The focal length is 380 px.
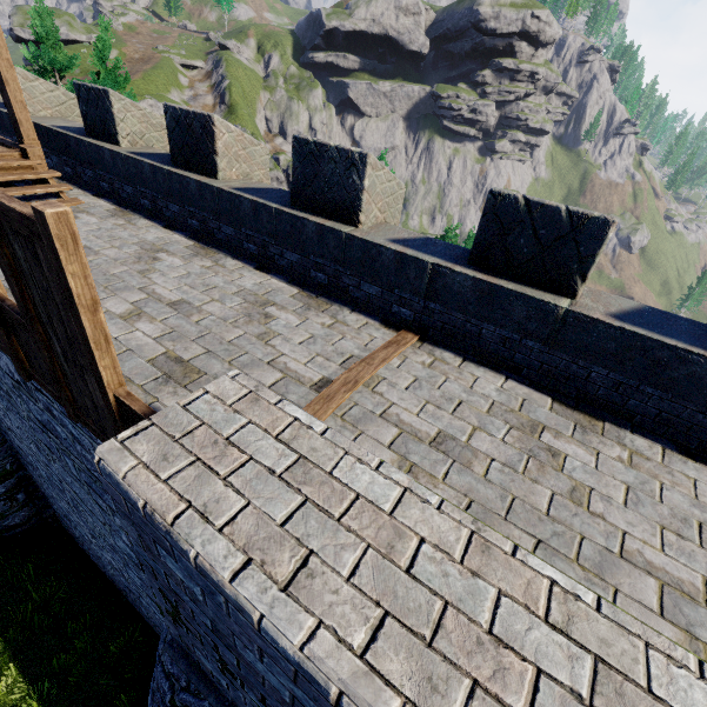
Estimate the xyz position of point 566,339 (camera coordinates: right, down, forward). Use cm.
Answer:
(242, -16, 422)

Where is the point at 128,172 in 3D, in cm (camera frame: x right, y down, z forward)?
(-447, -360, 766)

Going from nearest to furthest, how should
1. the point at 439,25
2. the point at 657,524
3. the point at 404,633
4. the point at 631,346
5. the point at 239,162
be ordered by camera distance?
the point at 404,633 < the point at 657,524 < the point at 631,346 < the point at 239,162 < the point at 439,25

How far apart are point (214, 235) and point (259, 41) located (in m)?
89.1

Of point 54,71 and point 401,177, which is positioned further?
point 401,177

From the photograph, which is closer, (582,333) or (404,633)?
(404,633)

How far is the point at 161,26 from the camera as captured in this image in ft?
250

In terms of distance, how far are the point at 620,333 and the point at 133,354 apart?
17.2 feet

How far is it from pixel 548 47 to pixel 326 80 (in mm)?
43162

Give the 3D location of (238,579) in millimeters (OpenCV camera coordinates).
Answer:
(-474, 933, 1554)

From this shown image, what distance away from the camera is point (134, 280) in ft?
18.3

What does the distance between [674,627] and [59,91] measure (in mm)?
14823

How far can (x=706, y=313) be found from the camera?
7738 cm

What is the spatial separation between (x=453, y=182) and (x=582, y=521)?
279 ft

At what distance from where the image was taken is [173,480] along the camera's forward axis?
74.4 inches

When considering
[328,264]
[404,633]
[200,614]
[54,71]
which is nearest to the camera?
[404,633]

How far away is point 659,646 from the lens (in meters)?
1.51

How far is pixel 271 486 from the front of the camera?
192 cm

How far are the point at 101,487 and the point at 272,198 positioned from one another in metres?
4.81

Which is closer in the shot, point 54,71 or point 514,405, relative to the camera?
point 514,405

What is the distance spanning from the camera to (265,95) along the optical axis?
68.6 metres

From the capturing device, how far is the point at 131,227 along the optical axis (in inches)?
286

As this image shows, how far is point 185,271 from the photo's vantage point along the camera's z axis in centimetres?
604
